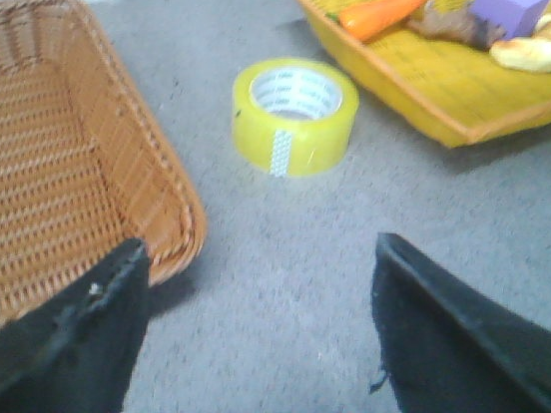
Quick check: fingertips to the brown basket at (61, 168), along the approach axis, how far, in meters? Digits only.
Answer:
0.259
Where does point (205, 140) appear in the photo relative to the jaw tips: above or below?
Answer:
above
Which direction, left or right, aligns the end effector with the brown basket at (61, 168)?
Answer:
left
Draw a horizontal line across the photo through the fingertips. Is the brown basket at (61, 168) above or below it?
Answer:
above
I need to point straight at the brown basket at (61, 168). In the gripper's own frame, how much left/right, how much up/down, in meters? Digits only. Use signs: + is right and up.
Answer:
[-0.150, -0.073]
